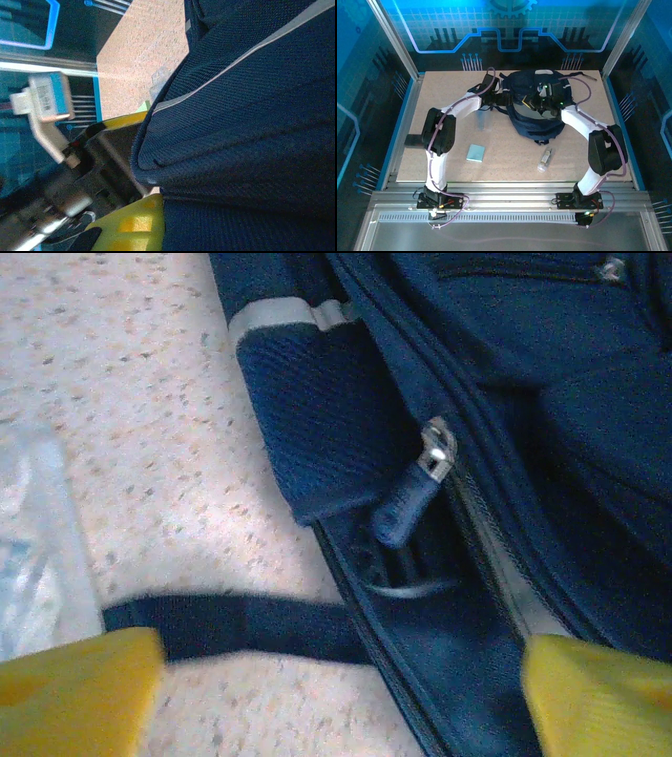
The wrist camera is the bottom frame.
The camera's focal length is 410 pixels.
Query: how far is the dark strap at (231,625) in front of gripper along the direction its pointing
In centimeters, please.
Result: 5.8 centimeters.
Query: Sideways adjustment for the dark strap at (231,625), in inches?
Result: Left 1.8 inches.
